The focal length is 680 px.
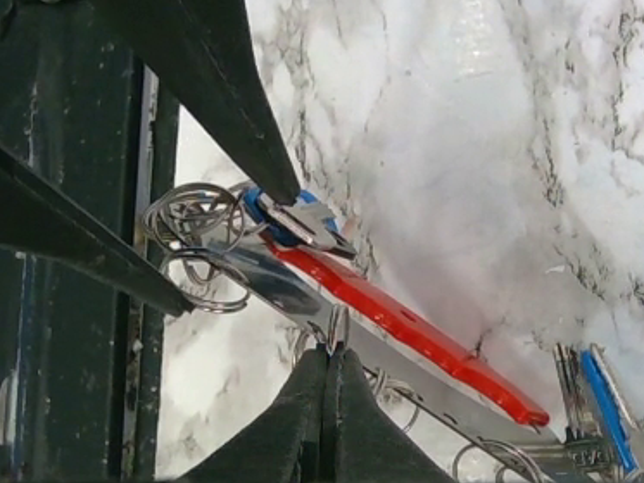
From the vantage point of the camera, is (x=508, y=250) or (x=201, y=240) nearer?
(x=201, y=240)

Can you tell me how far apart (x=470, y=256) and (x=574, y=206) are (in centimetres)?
4.0

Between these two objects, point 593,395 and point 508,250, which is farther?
point 508,250

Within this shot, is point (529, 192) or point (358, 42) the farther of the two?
point (358, 42)

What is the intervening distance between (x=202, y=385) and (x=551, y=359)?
0.495 ft

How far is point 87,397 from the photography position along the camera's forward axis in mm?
333

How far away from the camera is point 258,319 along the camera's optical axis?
28.9 cm

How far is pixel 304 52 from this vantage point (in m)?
0.29

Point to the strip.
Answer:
[373,351]

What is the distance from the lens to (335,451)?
3.52 inches

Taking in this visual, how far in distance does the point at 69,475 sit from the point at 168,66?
26.7 centimetres

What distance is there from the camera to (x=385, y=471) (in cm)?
8.1

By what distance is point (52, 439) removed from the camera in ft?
1.12

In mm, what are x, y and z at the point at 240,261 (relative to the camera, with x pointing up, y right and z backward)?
(-5, -20, -173)

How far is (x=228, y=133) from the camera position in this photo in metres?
0.14

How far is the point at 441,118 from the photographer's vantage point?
0.843ft

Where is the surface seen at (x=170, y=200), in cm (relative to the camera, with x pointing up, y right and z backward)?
(1.0, -3.9, -18.0)

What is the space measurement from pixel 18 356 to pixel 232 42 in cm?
28.7
